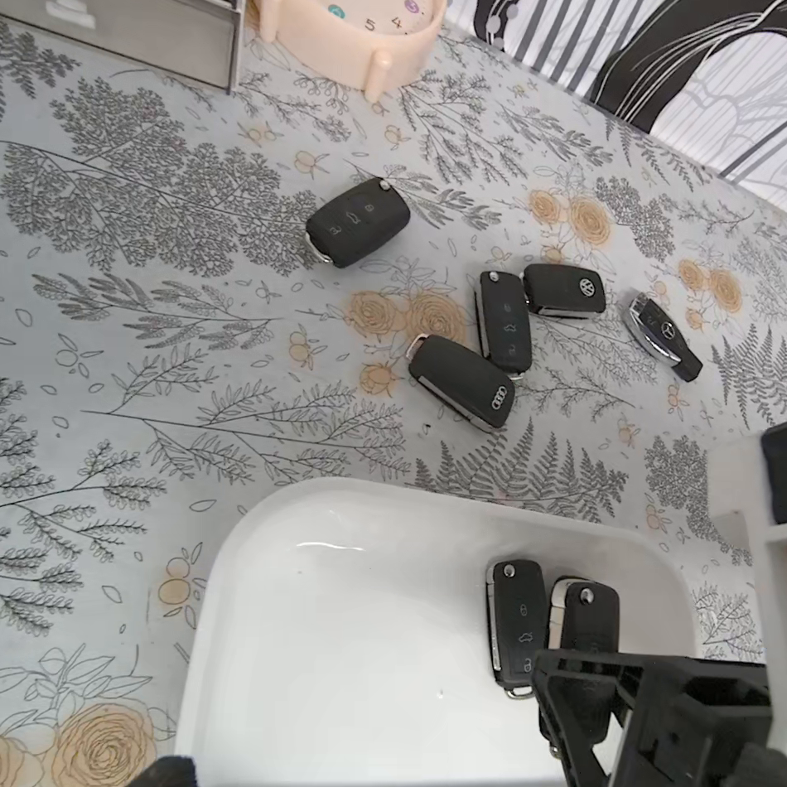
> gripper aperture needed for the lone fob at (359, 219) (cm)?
3.6 cm.
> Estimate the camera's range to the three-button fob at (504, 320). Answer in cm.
35.9 cm.
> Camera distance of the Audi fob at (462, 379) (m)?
0.332 m.
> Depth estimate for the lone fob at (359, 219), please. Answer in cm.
32.9 cm.
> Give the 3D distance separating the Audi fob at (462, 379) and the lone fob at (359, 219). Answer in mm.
107 mm.
